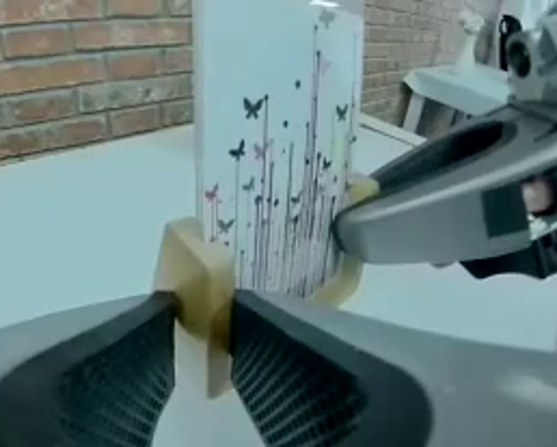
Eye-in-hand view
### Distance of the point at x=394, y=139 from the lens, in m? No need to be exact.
0.64

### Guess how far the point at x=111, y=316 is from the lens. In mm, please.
94

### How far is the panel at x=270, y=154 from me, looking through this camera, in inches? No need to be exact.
4

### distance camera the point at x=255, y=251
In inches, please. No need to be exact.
5

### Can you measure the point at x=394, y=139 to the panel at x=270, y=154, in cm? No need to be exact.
60

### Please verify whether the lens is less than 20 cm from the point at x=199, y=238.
yes

